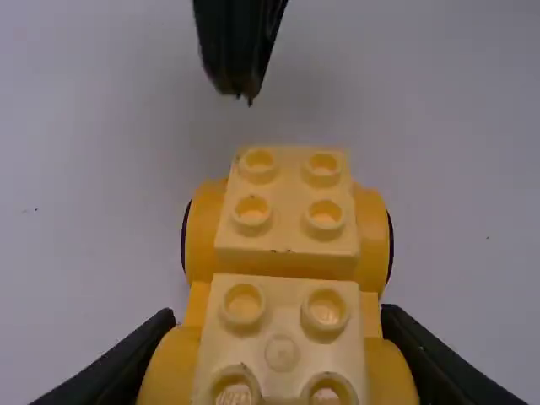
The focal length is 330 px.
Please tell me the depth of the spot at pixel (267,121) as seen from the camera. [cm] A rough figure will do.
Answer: 17 centimetres
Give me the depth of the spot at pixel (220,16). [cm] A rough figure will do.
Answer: 6 centimetres
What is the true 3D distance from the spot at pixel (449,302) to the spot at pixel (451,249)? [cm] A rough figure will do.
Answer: 2 centimetres
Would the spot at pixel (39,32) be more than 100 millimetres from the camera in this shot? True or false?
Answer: true
